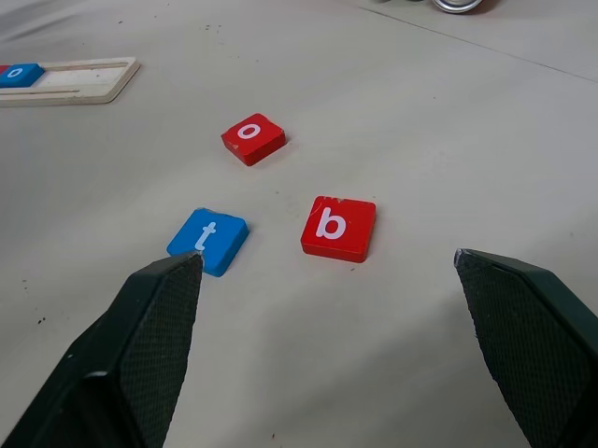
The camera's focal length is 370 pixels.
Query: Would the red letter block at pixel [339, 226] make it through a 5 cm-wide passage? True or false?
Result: true
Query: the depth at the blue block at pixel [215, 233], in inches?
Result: 7.1 in
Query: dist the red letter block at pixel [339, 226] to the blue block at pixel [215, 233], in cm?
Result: 6.0 cm
